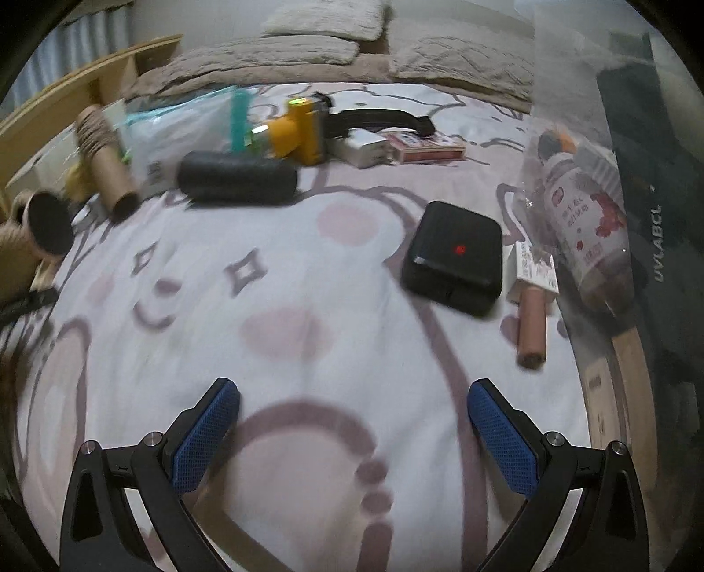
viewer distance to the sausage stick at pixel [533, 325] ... 0.12 m
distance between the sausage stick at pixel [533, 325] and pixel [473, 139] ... 0.32 m
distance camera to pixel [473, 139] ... 0.31 m
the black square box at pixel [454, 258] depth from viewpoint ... 0.14 m
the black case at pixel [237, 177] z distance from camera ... 0.18 m
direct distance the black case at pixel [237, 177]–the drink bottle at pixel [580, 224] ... 0.24 m
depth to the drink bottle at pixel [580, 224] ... 0.12 m
